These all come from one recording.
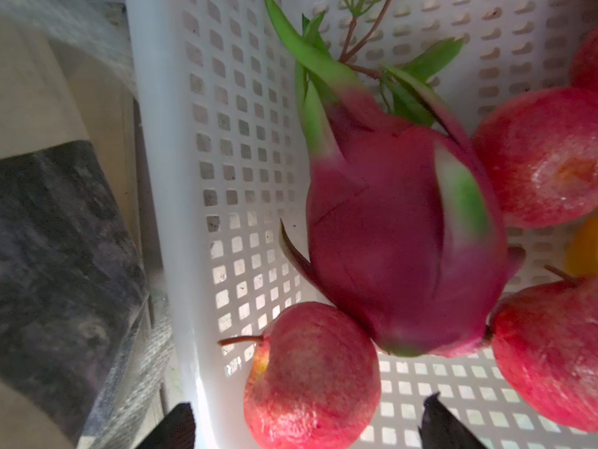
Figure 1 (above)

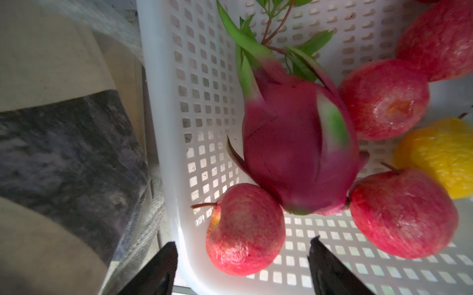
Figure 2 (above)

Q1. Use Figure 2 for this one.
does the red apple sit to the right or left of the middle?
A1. right

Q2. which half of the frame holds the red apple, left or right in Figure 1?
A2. right

